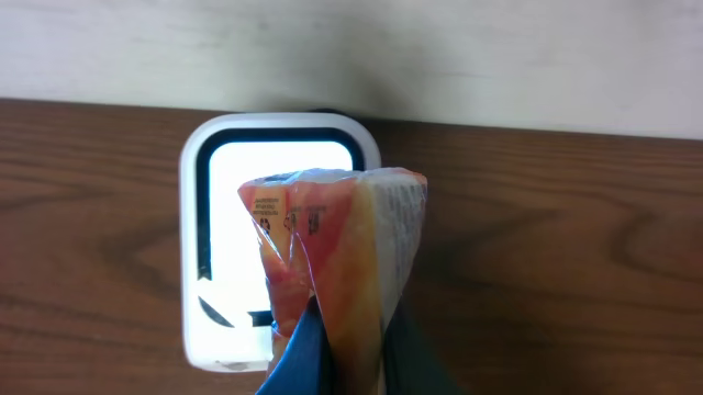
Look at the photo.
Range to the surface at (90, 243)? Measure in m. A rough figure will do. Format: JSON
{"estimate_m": 0.22}

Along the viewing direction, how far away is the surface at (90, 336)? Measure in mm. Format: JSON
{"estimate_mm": 200}

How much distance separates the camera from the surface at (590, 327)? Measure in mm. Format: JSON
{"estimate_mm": 230}

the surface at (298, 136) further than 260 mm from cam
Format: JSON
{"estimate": false}

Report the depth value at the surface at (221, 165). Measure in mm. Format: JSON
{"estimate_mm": 154}

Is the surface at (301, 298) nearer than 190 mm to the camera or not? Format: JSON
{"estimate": true}

